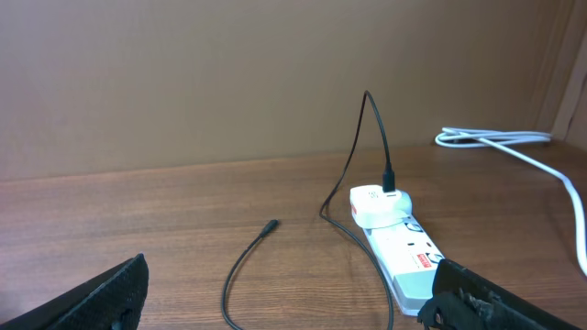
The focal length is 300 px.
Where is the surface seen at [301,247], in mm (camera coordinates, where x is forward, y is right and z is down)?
(371, 13, 104)

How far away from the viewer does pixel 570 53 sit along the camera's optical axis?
21.82 inches

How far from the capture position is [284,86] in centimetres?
57.1

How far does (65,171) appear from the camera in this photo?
2.110 ft

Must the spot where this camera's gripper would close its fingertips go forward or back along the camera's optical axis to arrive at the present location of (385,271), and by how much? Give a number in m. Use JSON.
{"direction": "forward", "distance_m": 0.220}

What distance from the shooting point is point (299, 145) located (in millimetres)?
625

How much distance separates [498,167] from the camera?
0.506 metres

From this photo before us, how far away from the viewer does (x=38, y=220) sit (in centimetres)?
48.7

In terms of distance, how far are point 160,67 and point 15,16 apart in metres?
0.247

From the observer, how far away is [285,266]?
1.135ft

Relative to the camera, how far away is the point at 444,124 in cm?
61.1

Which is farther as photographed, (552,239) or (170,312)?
(552,239)

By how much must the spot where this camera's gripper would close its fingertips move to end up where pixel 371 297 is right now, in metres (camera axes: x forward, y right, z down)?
(0.202, 0.081, 0.099)

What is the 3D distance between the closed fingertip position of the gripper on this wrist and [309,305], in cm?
22.6

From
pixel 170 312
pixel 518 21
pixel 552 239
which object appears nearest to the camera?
pixel 170 312

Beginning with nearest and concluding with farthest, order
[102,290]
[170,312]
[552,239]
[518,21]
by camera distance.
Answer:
[102,290] < [170,312] < [552,239] < [518,21]

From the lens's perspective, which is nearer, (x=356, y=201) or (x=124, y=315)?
(x=124, y=315)

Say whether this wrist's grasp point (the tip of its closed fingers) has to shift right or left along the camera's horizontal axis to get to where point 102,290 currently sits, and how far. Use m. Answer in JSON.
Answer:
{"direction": "left", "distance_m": 0.046}

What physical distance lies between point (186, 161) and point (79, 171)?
0.787 feet

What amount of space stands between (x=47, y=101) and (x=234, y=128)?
1.204 feet

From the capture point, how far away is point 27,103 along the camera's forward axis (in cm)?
57.7

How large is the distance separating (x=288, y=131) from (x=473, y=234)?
37.2cm

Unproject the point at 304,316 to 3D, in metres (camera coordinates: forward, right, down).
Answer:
(0.283, 0.014, 0.146)

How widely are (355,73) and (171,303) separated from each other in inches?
18.79

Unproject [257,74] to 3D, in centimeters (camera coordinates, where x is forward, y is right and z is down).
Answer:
(56.1, -6.3, -16.9)

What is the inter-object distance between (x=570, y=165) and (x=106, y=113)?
0.843m

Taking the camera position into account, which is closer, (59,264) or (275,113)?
(59,264)
